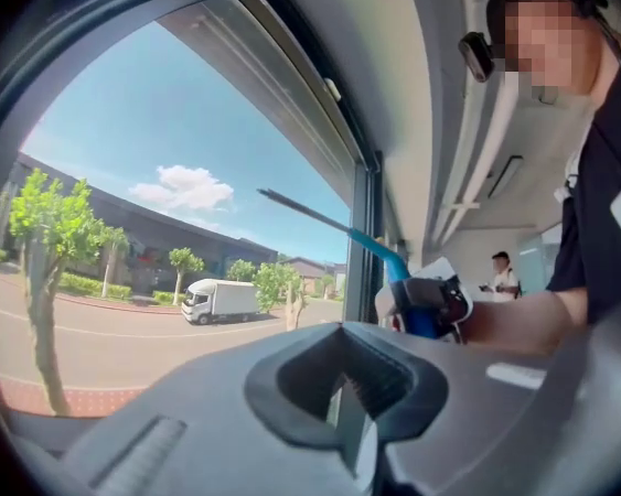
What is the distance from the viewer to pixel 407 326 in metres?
0.153

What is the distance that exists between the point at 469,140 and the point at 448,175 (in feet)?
1.344

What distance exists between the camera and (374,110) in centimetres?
49.2

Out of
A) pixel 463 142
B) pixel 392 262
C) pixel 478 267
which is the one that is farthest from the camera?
pixel 478 267

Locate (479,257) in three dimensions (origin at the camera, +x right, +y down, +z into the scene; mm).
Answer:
(3677, 258, 2581)

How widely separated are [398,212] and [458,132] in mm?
792

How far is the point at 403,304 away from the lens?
0.140 metres

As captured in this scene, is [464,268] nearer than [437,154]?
No

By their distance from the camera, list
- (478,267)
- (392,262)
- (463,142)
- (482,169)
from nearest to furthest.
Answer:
(392,262) < (463,142) < (482,169) < (478,267)

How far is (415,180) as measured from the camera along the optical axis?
85.1 cm

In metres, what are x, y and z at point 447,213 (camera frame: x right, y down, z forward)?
(1.516, -0.383, 1.468)

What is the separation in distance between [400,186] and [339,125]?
65.7 cm

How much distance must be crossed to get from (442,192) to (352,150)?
1.182 m

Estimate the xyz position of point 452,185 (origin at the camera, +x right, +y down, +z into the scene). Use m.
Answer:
(1.182, -0.524, 1.043)

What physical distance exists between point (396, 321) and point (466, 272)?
162.70 inches

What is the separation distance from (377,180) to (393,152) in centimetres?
20.8

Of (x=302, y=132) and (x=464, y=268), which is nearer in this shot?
(x=302, y=132)

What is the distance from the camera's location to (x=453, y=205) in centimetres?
127.9

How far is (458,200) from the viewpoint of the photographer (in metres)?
1.279

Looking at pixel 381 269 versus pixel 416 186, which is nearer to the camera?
pixel 381 269

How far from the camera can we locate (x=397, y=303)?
0.463 ft

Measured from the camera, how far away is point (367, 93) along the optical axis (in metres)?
0.428

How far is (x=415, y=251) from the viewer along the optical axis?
8.604ft
